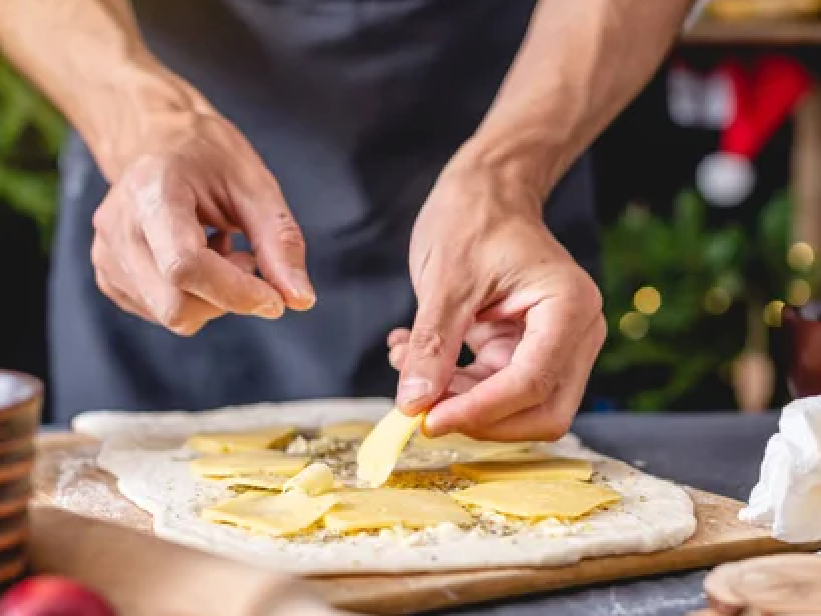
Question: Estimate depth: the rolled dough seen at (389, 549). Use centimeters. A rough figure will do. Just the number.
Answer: 108

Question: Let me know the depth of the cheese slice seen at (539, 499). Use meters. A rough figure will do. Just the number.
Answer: 1.16

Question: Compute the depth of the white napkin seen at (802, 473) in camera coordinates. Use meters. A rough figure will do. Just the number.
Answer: 1.09

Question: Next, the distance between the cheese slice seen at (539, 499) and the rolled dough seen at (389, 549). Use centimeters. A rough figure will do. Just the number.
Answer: 12

